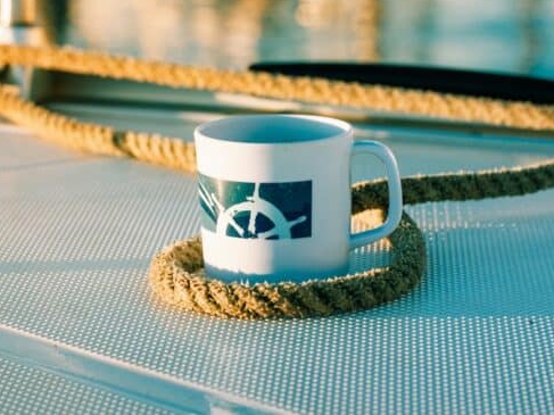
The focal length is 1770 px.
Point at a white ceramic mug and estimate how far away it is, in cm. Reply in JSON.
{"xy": [283, 197], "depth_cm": 91.8}
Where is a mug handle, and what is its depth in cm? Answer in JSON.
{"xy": [391, 193], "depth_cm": 96.4}
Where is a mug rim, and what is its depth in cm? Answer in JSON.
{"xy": [249, 117], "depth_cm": 97.5}
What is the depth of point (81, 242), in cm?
105.3
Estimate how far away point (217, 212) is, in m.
0.932
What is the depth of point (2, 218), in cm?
110.6
